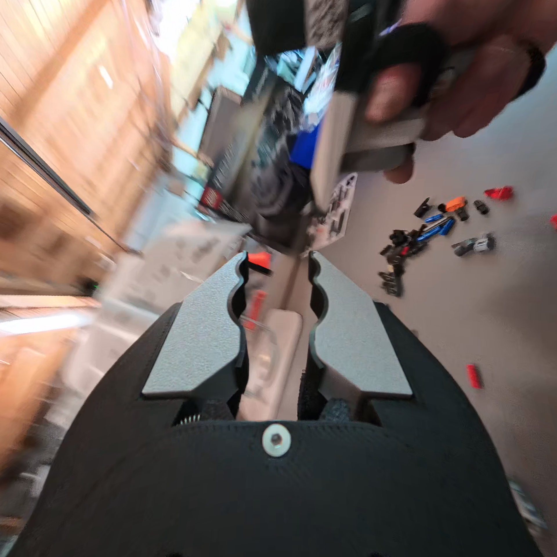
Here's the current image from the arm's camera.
Question: How far is the point at (x=325, y=388) from the point at (x=6, y=528), in millimetres?
Answer: About 8694 millimeters

Question: Which is closer to where the photo was taken from, the point at (x=493, y=326) or the point at (x=549, y=322)?
Answer: The point at (x=549, y=322)

Question: What depth does the camera see the point at (x=377, y=361) at, in millimetres?
Answer: About 70 millimeters

Question: depth from camera for the point at (x=6, y=528)
[millimetres]
Answer: About 4676 millimeters

Question: how far the point at (x=482, y=32) from the point at (x=377, y=361)
[millimetres]
Answer: About 188 millimeters

Question: how about the point at (x=325, y=388), is it farther than 50 millimeters from the camera
(yes/no)
Answer: Yes

Question: Estimate how far from the lens the point at (x=482, y=32) is. [millimetres]
Answer: About 128 millimeters

Question: Could you estimate how far the point at (x=276, y=262) is from the camera, in millimetres?
Answer: About 704 millimeters

